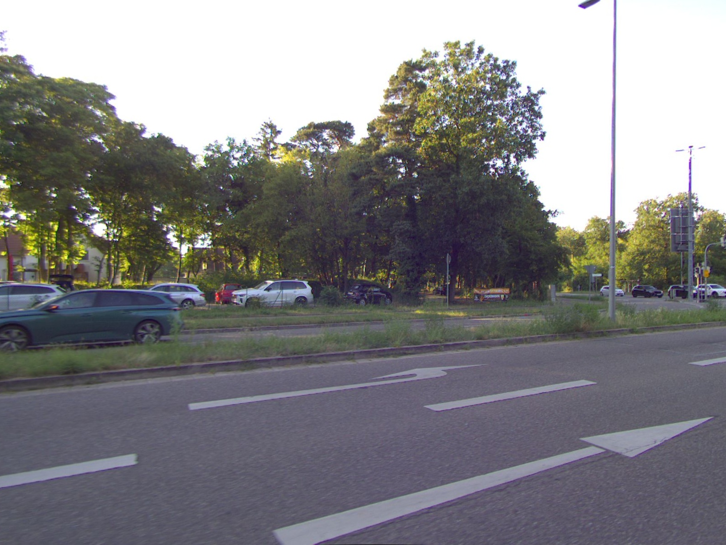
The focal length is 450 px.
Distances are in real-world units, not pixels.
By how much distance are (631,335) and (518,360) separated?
5281 millimetres

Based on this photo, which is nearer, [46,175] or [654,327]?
[654,327]

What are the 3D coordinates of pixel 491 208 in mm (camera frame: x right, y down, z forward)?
(7902, -3797, 27289)

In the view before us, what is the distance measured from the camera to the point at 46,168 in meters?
27.4

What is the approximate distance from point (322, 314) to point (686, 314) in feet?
43.2

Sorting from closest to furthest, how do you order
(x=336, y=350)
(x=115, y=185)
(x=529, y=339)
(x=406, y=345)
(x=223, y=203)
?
(x=336, y=350)
(x=406, y=345)
(x=529, y=339)
(x=115, y=185)
(x=223, y=203)

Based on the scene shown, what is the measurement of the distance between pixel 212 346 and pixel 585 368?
6182 millimetres

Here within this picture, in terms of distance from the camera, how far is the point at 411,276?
31294mm

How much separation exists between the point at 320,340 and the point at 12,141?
2985 cm

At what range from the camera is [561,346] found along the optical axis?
30.9 ft

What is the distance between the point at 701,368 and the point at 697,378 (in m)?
1.02

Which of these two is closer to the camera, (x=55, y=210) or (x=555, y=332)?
(x=555, y=332)

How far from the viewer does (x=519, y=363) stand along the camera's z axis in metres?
7.61

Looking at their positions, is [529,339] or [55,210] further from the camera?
[55,210]

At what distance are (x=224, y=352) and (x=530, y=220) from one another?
4046 cm

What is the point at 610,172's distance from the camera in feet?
45.1

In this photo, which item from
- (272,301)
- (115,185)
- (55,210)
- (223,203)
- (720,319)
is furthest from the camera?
(223,203)

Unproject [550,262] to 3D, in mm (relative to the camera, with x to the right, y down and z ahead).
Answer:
(15099, -780, 35479)

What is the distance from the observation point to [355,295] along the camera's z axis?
2904 cm

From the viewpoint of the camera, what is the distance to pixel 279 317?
17550mm

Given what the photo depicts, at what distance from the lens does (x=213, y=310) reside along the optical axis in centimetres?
2054

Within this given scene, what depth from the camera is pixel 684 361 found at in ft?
25.6

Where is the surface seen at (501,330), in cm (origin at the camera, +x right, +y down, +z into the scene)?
(333, 134, 1063)
